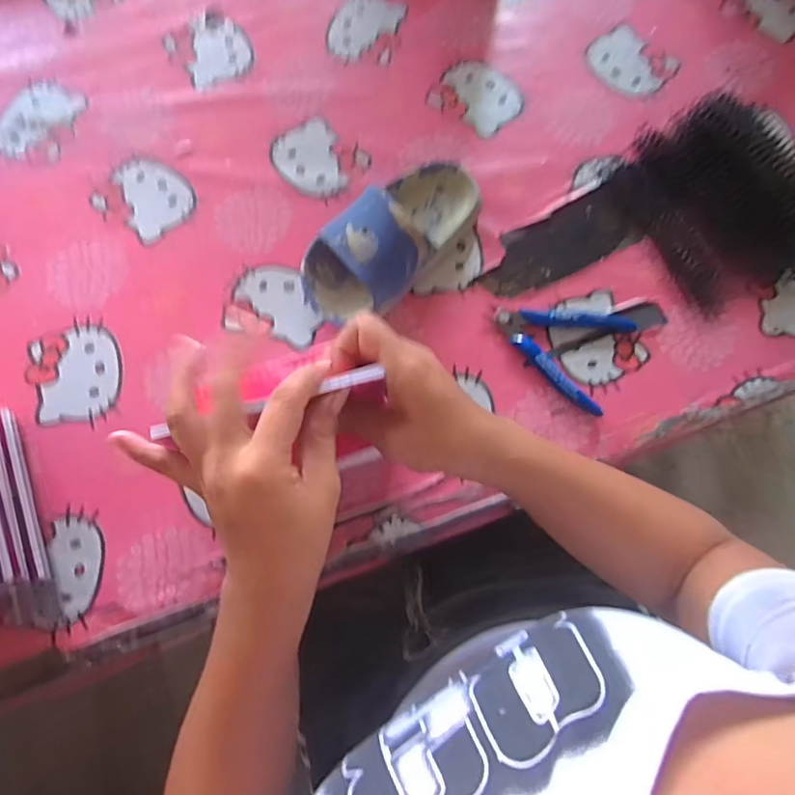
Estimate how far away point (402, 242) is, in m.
0.412
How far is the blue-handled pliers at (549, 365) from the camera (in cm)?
45.0
